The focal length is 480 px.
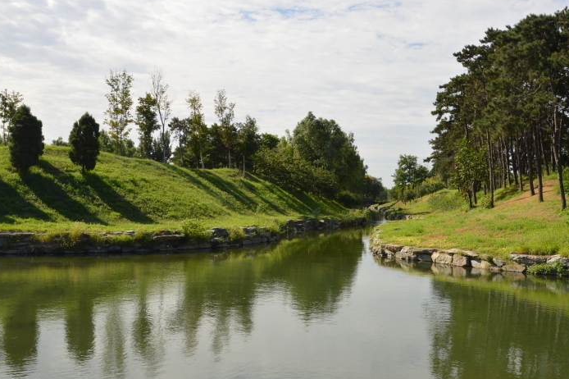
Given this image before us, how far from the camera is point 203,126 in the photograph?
6577 centimetres

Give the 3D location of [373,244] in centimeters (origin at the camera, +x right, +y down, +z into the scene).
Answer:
(656, 398, 3491)

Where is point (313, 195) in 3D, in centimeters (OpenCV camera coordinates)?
(469, 92, 7540)

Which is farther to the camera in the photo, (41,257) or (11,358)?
(41,257)

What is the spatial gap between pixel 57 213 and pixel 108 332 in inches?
1031

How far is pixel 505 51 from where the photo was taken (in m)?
32.7

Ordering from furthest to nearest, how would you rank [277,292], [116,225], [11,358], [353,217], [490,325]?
1. [353,217]
2. [116,225]
3. [277,292]
4. [490,325]
5. [11,358]

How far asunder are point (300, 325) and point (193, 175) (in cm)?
4614

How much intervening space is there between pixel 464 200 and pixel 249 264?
119 feet

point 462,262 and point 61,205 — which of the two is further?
point 61,205

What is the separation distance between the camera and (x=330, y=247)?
36.1 metres

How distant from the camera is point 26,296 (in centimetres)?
1788

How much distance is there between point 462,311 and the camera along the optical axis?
15.4 m

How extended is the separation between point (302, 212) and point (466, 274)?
40.3 metres

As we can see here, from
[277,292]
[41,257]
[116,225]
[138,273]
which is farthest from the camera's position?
[116,225]

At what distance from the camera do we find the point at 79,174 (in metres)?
44.1

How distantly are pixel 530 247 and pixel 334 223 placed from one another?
3415cm

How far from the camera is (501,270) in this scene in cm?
2315

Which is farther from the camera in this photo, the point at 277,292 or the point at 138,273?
the point at 138,273

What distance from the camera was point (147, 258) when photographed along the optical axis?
92.8 ft

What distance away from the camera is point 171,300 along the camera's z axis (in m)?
17.4

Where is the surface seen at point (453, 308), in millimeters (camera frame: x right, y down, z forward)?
(5677, 3990, 15778)

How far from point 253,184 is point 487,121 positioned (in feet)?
117
